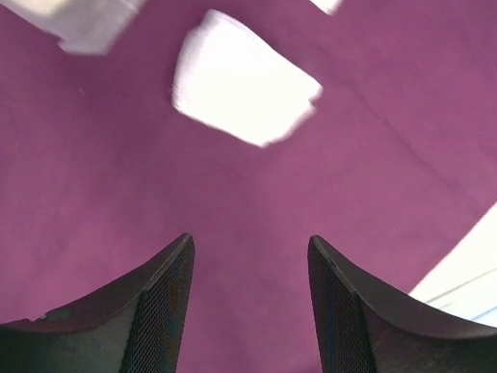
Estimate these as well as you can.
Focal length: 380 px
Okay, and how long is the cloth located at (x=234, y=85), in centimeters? Approximately 8.1cm
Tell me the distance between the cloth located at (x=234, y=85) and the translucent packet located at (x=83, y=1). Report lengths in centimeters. Approximately 8.1cm
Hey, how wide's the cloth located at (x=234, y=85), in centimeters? Approximately 5.5cm
